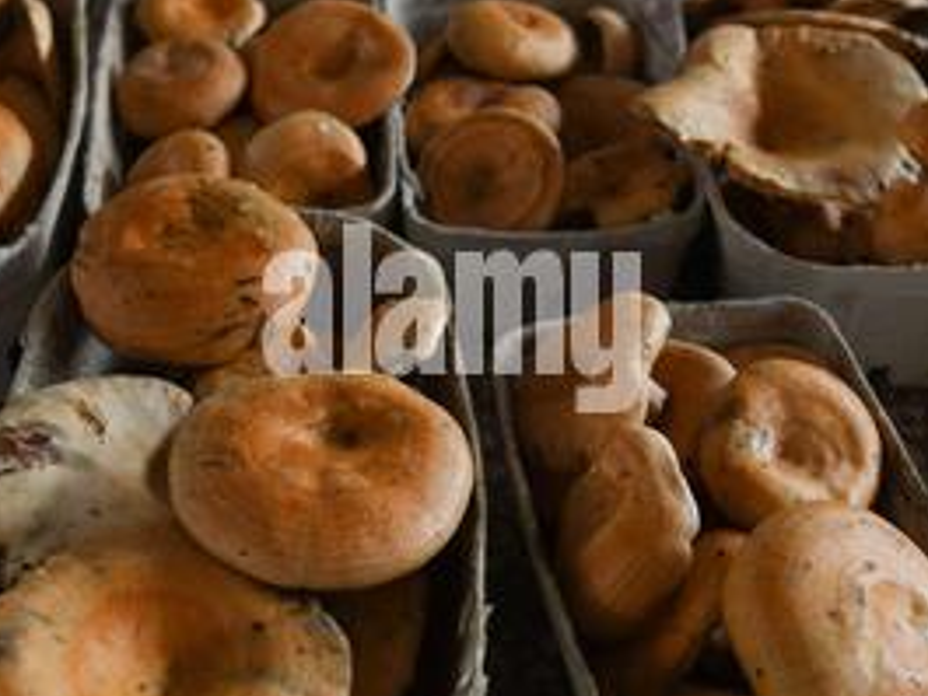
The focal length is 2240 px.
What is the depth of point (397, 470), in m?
0.604
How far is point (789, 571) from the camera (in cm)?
59.3
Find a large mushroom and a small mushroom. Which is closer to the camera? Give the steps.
Large mushroom: at (152, 683), depth ≈ 58.7 cm
Small mushroom: at (793, 113), depth ≈ 78.9 cm
Depths: 58.7 < 78.9
Closer to the camera: large mushroom
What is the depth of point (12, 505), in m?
0.612
